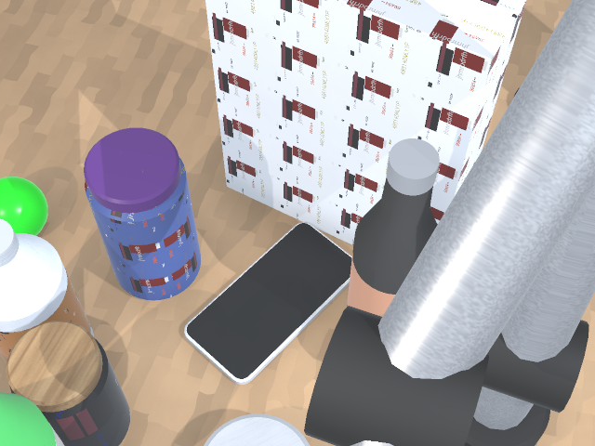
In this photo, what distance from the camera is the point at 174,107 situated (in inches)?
32.94

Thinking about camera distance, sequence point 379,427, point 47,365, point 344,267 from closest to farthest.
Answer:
point 379,427 → point 47,365 → point 344,267

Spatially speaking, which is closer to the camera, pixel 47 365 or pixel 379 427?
pixel 379 427

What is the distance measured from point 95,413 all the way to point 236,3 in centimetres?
29.0

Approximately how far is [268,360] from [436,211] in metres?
0.176

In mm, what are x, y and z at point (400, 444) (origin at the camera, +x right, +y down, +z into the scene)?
(43, 93, 367)

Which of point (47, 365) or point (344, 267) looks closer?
point (47, 365)

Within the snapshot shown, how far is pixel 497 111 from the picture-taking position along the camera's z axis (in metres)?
0.835

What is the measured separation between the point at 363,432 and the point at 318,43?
29.0 cm

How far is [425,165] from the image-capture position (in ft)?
1.691

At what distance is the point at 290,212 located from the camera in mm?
765

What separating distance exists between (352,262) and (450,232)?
0.849 feet

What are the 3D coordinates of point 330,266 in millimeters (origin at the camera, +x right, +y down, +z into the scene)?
(28, 36, 735)

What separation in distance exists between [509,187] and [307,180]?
14.77 inches

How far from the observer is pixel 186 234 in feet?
2.203

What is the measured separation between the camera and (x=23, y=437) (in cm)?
50.3

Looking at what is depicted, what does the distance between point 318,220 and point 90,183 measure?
0.215m

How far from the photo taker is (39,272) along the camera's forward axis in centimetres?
59.1

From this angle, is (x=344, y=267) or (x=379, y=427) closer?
(x=379, y=427)

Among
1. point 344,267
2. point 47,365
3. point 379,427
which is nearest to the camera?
point 379,427

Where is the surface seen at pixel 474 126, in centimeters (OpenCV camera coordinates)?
(11.4, -6.2, 56.6)

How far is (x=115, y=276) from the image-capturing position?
72.3 cm

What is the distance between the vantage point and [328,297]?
0.719 meters
